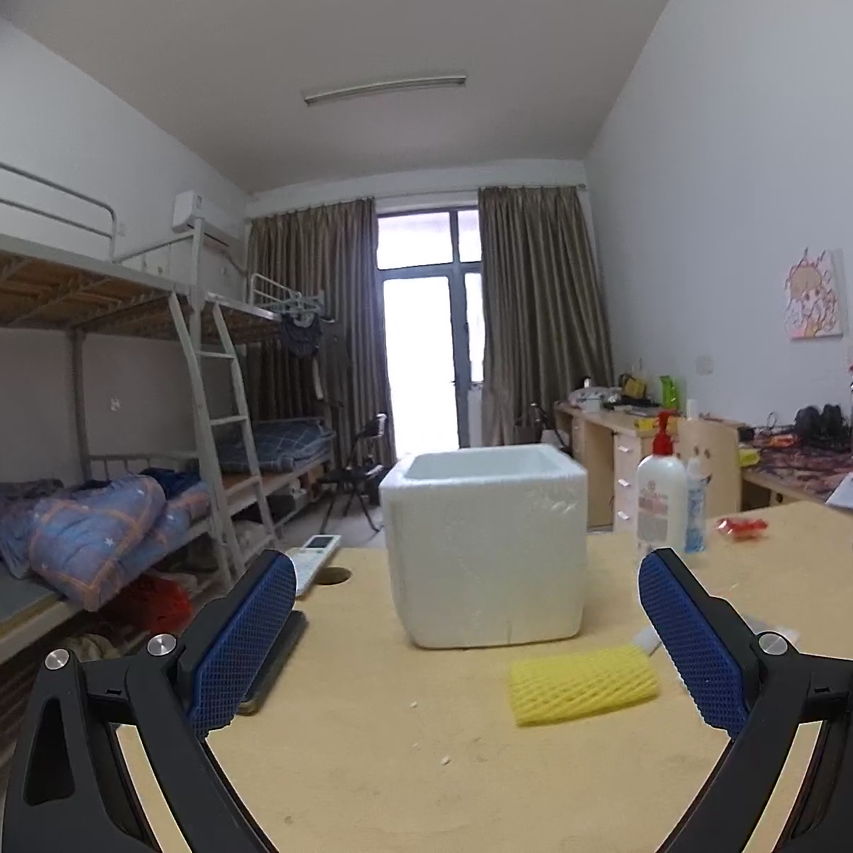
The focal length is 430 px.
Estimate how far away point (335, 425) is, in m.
3.655
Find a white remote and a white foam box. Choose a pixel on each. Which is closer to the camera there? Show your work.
White remote: at (316, 553), depth ~ 54.9 cm
White foam box: at (489, 544), depth ~ 34.1 cm
Depths: 34.1 < 54.9
Closer to the camera: white foam box
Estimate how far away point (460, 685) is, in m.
0.303
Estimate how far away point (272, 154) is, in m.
2.899
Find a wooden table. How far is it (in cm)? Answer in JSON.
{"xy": [393, 748], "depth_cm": 23.0}
